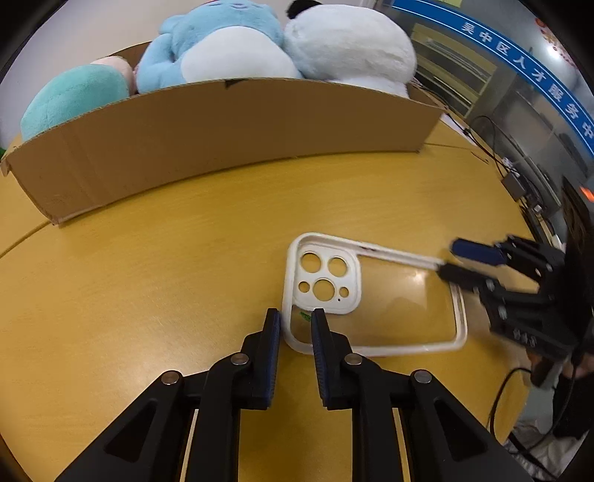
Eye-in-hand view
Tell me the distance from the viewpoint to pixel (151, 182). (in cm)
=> 14.4 centimetres
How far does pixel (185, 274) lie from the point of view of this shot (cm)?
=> 12.9 centimetres
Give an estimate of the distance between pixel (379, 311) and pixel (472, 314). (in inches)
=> 4.2 inches
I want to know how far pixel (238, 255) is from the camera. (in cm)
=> 14.2 centimetres
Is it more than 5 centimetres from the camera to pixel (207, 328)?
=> yes
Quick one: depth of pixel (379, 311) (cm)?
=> 14.1 centimetres
